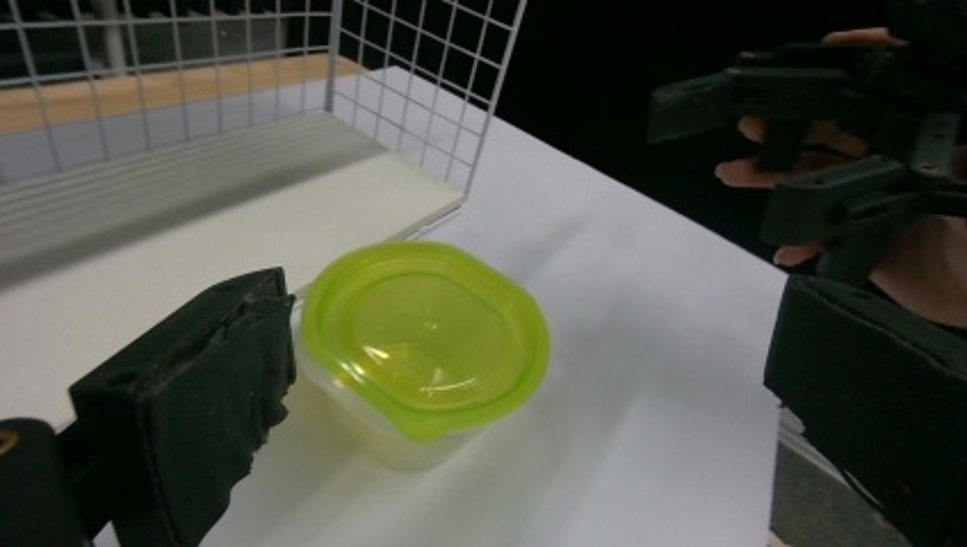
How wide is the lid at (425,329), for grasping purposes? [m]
0.099 meters

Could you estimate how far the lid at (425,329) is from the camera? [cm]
21.5 centimeters

